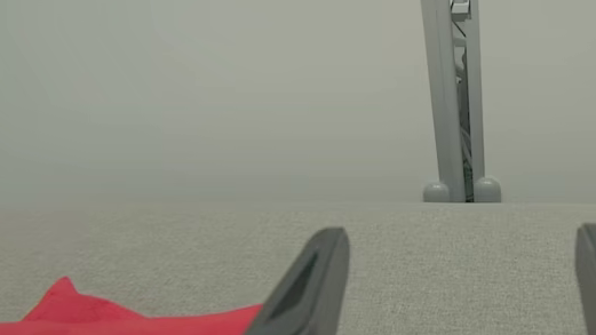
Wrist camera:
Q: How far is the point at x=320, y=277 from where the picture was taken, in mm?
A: roughly 93 mm
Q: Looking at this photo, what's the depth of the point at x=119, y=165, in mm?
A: roughly 992 mm
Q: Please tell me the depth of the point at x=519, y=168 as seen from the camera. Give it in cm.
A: roughly 76.5 cm
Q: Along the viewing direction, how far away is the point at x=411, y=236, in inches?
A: roughly 17.7 in
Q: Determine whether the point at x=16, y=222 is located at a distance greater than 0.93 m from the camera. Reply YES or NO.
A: NO
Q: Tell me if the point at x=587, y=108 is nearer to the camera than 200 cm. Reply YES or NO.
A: YES
